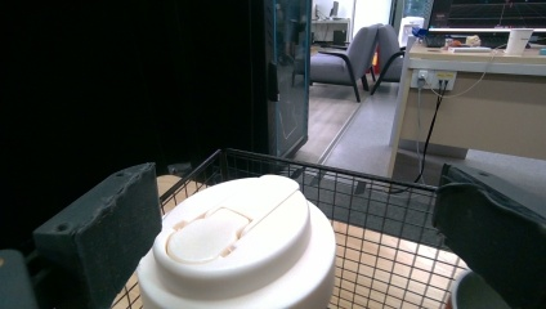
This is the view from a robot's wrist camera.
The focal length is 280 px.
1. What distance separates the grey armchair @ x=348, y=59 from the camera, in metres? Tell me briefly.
Maybe 3.01 m.
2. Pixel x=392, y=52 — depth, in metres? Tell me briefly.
Estimated at 3.18 m.
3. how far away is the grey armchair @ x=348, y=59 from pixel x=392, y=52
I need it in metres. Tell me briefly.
Just about 0.59 m.
